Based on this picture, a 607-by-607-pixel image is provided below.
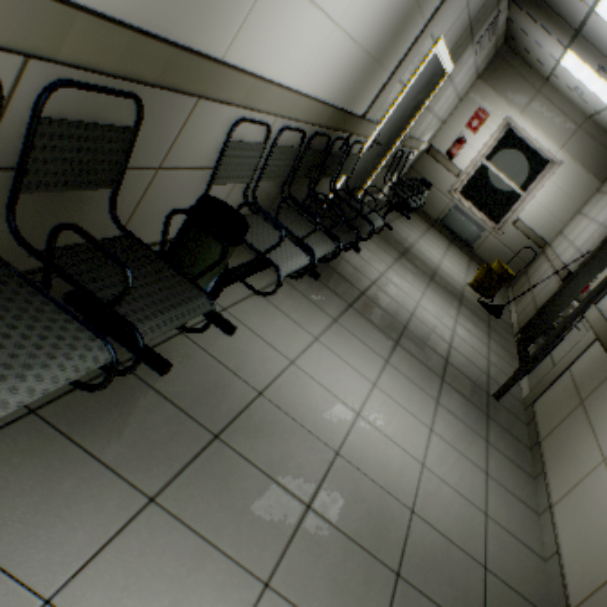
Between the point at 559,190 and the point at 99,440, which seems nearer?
the point at 99,440

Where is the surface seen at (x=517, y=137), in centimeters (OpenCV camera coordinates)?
(410, -311, 1063)

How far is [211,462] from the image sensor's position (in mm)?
2394

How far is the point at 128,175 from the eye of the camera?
2.72 metres

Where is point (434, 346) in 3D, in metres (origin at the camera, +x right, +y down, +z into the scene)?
(1.27, 0.42, 5.33)

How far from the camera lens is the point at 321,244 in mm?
4042

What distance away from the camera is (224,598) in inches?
74.4

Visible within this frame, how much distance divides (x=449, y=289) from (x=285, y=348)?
471cm

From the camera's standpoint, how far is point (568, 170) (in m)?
10.3

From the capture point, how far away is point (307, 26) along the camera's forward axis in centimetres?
315

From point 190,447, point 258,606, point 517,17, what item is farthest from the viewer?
point 517,17

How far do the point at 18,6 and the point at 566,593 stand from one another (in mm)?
3390

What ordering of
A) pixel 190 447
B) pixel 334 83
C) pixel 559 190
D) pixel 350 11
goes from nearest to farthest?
pixel 190 447
pixel 350 11
pixel 334 83
pixel 559 190

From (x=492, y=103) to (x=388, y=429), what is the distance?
29.0ft

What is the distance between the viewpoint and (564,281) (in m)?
7.52

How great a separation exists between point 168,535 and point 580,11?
6.32 m

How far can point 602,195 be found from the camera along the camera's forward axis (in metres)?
9.43

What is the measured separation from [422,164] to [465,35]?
440 cm

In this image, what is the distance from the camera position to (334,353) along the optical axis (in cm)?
390

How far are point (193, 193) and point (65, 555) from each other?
214 centimetres

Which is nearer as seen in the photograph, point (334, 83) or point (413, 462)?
point (413, 462)

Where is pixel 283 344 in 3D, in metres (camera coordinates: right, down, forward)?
(-0.09, 0.27, 3.59)

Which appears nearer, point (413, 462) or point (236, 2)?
point (236, 2)
